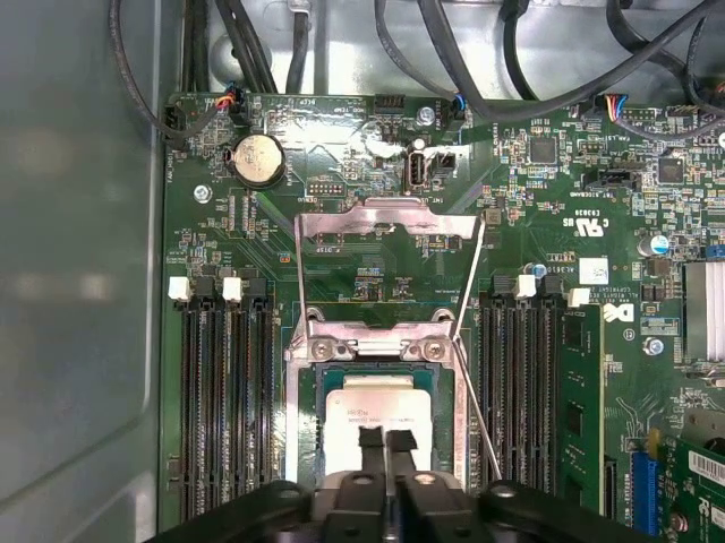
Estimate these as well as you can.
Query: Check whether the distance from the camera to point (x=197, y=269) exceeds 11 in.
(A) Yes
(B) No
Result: (B)
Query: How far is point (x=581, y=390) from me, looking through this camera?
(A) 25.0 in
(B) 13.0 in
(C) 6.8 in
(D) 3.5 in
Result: (C)
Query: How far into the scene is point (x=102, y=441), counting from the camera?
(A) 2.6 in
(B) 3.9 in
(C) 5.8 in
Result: (C)
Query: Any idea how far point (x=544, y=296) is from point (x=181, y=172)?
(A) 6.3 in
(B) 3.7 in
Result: (A)
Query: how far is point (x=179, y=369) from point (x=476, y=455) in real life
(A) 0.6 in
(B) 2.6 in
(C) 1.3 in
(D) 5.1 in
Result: (D)
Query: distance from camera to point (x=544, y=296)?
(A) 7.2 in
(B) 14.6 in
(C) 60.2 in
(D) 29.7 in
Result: (A)
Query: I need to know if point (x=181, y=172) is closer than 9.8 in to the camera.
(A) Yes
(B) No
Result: (A)
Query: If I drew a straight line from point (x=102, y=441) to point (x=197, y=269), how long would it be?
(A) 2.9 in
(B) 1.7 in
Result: (A)
